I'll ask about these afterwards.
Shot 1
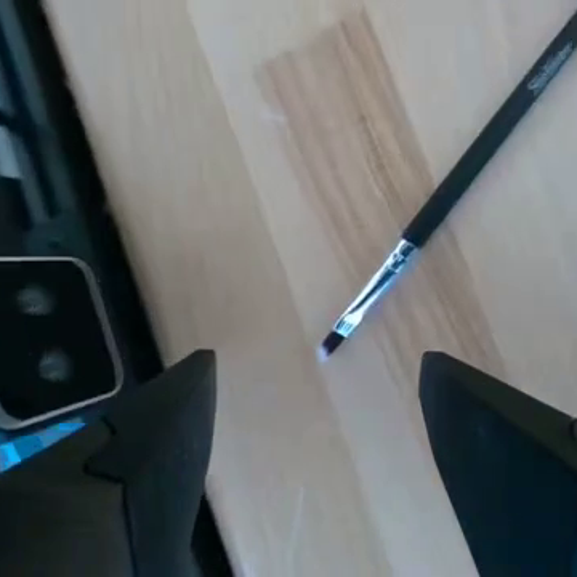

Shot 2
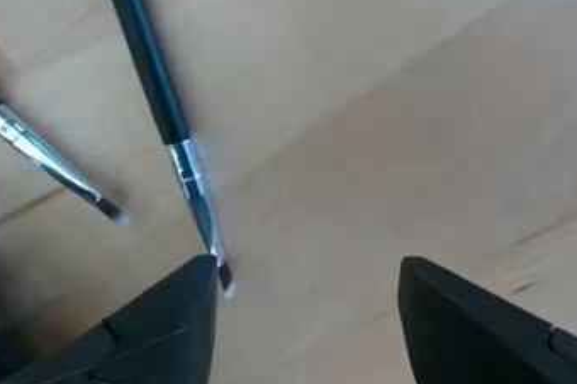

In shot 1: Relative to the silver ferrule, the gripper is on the left.
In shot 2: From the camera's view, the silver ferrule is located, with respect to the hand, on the left.
